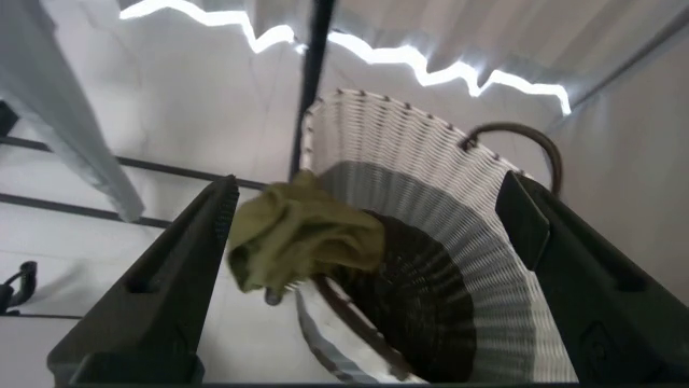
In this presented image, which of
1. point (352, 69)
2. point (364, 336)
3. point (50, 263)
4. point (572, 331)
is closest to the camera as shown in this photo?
point (572, 331)

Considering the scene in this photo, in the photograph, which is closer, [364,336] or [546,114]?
[364,336]

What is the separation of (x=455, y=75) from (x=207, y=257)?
47.60 inches

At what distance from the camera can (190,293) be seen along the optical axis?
0.122 m

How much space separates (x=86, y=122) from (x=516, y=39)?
1146mm

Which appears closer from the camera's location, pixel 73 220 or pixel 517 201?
pixel 517 201

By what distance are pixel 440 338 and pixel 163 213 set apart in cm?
66.5

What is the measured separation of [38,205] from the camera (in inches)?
29.10

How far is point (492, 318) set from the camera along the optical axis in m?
0.590

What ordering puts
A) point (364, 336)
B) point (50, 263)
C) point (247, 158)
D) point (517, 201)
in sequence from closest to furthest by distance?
point (517, 201) < point (364, 336) < point (50, 263) < point (247, 158)

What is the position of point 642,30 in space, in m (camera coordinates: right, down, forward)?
(0.854, -0.455, 0.963)

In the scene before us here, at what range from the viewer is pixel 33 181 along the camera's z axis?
0.761 m

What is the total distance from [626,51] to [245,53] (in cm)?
113.1

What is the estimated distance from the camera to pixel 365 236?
354mm

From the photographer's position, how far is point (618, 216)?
0.875m

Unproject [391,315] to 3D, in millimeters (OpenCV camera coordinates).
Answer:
(113, 266, 754)

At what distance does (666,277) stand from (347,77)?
3.137 ft

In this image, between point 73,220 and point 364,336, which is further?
point 73,220

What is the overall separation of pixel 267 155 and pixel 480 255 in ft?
1.871

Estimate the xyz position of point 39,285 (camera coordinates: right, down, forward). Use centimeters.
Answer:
(-58.6, 18.1, 67.4)

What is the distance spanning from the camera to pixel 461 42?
109.0cm

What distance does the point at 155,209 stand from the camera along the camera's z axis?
787mm

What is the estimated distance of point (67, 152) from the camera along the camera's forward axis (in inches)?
18.18
